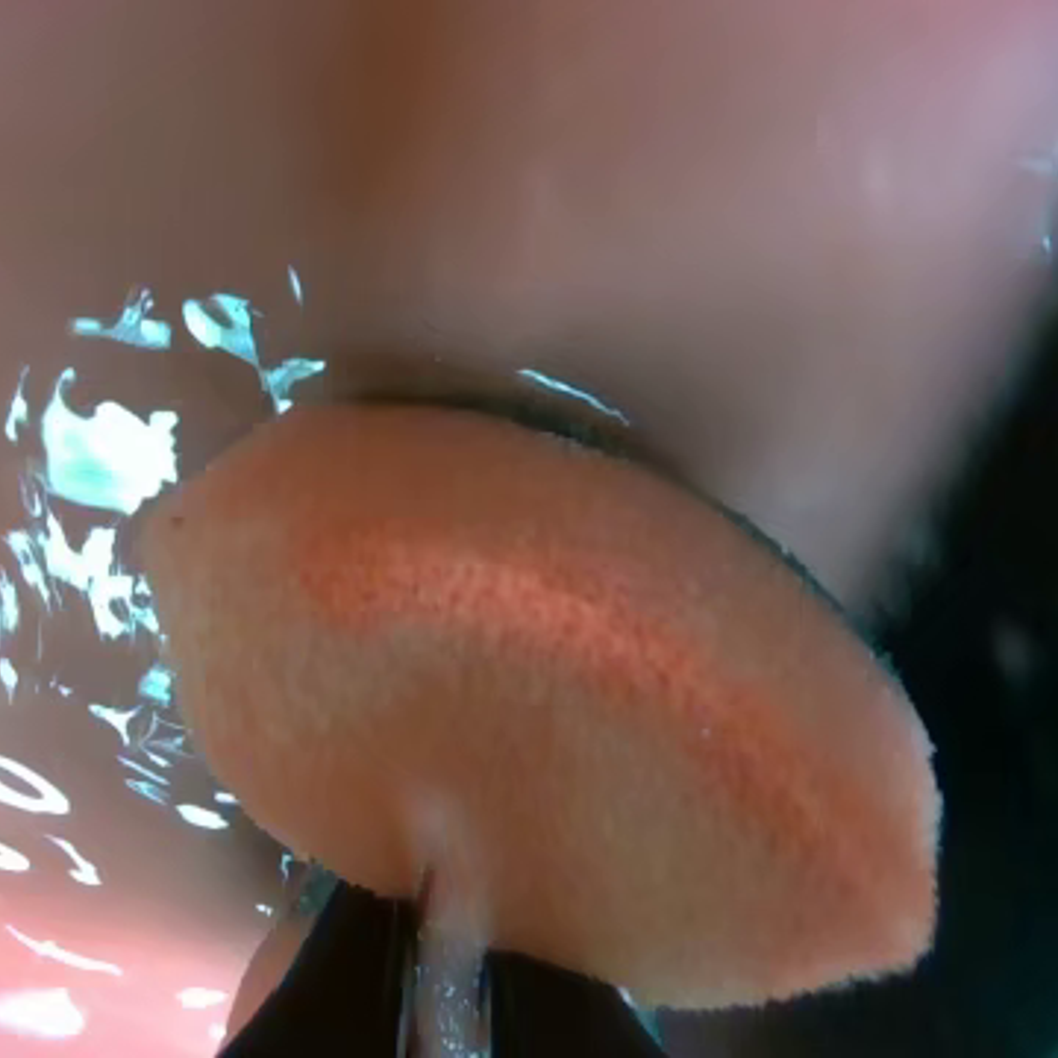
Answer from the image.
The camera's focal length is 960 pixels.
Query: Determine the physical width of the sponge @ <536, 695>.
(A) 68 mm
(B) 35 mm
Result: (B)
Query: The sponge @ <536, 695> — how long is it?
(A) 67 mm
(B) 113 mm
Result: (A)
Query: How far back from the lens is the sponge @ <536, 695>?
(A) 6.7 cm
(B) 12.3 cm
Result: (A)
